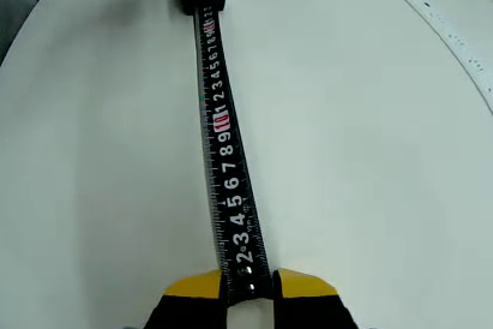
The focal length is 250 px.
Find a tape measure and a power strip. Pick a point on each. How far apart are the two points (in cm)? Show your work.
Tape measure: pixel (241, 253), depth ≈ 11.4 cm
Power strip: pixel (449, 35), depth ≈ 22.6 cm
Difference in the image plane ≈ 32.3 cm
Depth difference = 22.6 - 11.4 = 11.2 cm
Total distance = √(difference in the image plane² + depth difference²) = √(32.3² + 11.2²) = 34.2 cm
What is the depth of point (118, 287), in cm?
11.9
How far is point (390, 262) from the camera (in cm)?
12.7
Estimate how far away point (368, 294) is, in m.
0.120
